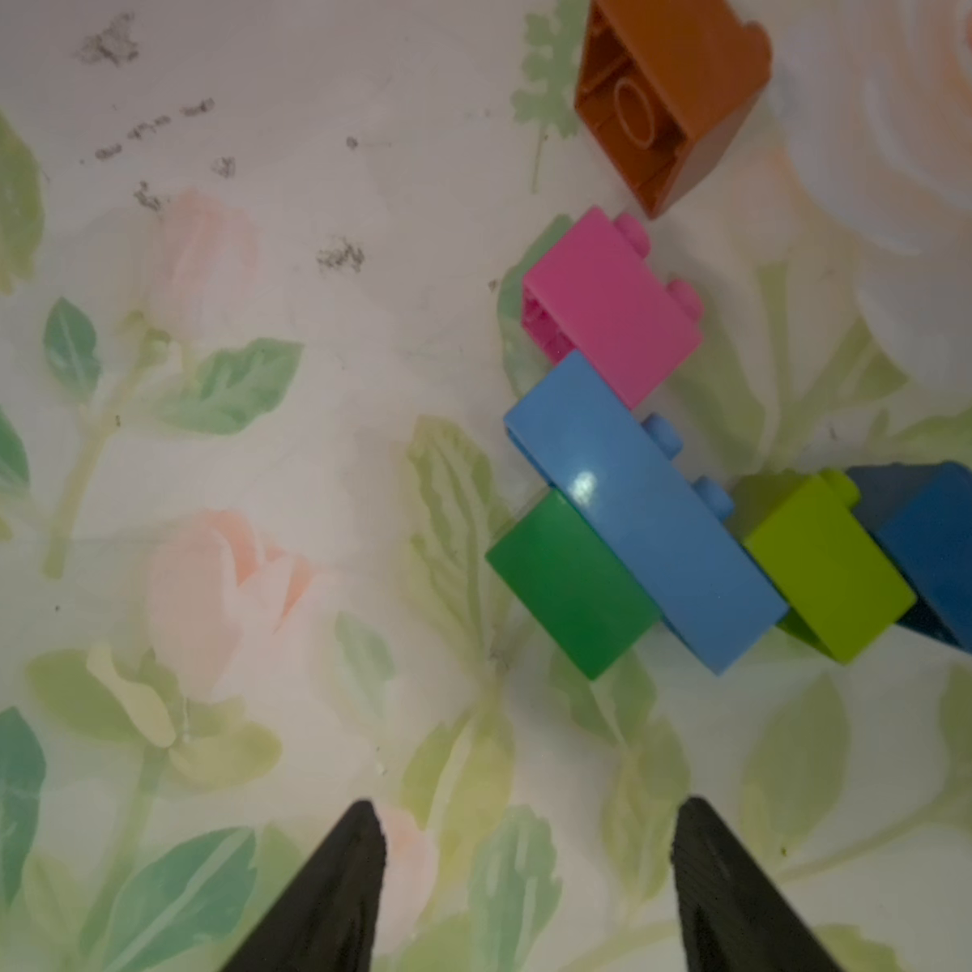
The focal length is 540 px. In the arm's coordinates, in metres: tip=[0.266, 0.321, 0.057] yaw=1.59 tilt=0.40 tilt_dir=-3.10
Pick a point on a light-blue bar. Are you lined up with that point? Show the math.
Light-blue bar: at (640, 514)
Spot straight below the gripper: (532, 698)
Error right in the picture: about 0.022 m
Error up in the picture: about 0.049 m
Picture right, in the arm's axes = (cos(yaw), sin(yaw)) = (cos(1.59), sin(1.59)) = (-0.019, 1.000)
Picture up, in the arm's axes = (-sin(yaw), cos(yaw)) = (-1.000, -0.019)
Move = error right * picture right + error up * picture up = 0.022 * (-0.019, 1.000) + 0.049 * (-1.000, -0.019) = (-0.049, 0.021) m
Goal = tip + move = (0.266, 0.321) + (-0.049, 0.021) = (0.217, 0.342) m
Distance to move = sqrt((-0.049)^2 + 0.021^2) = 0.053 m
Lined up (within 0.02 m)? 0.053 >= 0.02, so no
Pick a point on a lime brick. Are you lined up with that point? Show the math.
Lime brick: at (826, 560)
Spot straight below the gripper: (532, 698)
Error right in the picture: about 0.062 m
Error up in the picture: about 0.040 m
Picture right, in the arm's axes = (cos(yaw), sin(yaw)) = (cos(1.59), sin(1.59)) = (-0.019, 1.000)
Picture up, in the arm's axes = (-sin(yaw), cos(yaw)) = (-1.000, -0.019)
Move = error right * picture right + error up * picture up = 0.062 * (-0.019, 1.000) + 0.040 * (-1.000, -0.019) = (-0.041, 0.061) m
Goal = tip + move = (0.266, 0.321) + (-0.041, 0.061) = (0.225, 0.382) m
Distance to move = sqrt((-0.041)^2 + 0.061^2) = 0.073 m
Lined up (within 0.02 m)? 0.073 >= 0.02, so no
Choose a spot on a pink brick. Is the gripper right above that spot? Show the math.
Pink brick: at (604, 303)
Spot straight below the gripper: (532, 698)
Error right in the picture: about 0.014 m
Error up in the picture: about 0.089 m
Picture right, in the arm's axes = (cos(yaw), sin(yaw)) = (cos(1.59), sin(1.59)) = (-0.019, 1.000)
Picture up, in the arm's axes = (-sin(yaw), cos(yaw)) = (-1.000, -0.019)
Move = error right * picture right + error up * picture up = 0.014 * (-0.019, 1.000) + 0.089 * (-1.000, -0.019) = (-0.089, 0.012) m
Goal = tip + move = (0.266, 0.321) + (-0.089, 0.012) = (0.177, 0.333) m
Distance to move = sqrt((-0.089)^2 + 0.012^2) = 0.090 m
Lined up (within 0.02 m)? 0.090 >= 0.02, so no
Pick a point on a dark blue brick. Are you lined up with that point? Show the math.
Dark blue brick: at (959, 554)
Spot straight below the gripper: (532, 698)
Error right in the picture: about 0.089 m
Error up in the picture: about 0.042 m
Picture right, in the arm's axes = (cos(yaw), sin(yaw)) = (cos(1.59), sin(1.59)) = (-0.019, 1.000)
Picture up, in the arm's axes = (-sin(yaw), cos(yaw)) = (-1.000, -0.019)
Move = error right * picture right + error up * picture up = 0.089 * (-0.019, 1.000) + 0.042 * (-1.000, -0.019) = (-0.044, 0.088) m
Goal = tip + move = (0.266, 0.321) + (-0.044, 0.088) = (0.222, 0.409) m
Distance to move = sqrt((-0.044)^2 + 0.088^2) = 0.098 m
Lined up (within 0.02 m)? 0.098 >= 0.02, so no
